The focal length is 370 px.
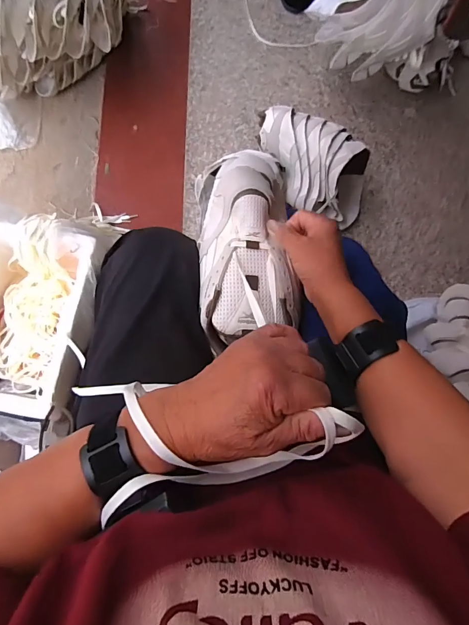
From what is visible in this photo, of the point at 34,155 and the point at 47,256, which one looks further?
the point at 34,155

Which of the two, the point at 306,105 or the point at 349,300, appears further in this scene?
the point at 306,105

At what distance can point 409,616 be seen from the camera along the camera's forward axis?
18.2cm

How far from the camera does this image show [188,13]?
1004 mm

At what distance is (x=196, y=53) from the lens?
38.72 inches

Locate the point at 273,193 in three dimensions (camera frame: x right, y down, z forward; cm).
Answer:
(4.9, -15.3, 47.5)

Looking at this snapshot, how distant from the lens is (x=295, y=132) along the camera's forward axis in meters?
0.839

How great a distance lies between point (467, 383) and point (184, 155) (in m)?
0.817

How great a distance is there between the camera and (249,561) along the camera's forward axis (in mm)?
213

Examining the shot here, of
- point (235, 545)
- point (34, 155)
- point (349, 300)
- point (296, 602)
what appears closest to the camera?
point (296, 602)

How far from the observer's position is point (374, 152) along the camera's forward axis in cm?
101.5

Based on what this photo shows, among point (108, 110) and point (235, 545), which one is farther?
point (108, 110)

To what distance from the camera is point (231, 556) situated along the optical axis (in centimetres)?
21.7

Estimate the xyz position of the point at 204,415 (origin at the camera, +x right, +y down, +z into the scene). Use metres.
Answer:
(-0.020, 0.068, 0.243)

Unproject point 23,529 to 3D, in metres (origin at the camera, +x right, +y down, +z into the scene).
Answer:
(-0.138, 0.141, 0.237)

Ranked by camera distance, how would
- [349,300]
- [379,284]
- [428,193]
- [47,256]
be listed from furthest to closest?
[428,193], [47,256], [379,284], [349,300]

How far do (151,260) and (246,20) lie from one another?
97.1cm

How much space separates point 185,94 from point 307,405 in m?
0.969

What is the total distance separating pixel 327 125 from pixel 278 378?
2.595 feet

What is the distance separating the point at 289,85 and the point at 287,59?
8.2 centimetres

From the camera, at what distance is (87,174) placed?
889 mm

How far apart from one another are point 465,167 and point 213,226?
913mm

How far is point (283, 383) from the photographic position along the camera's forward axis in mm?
236
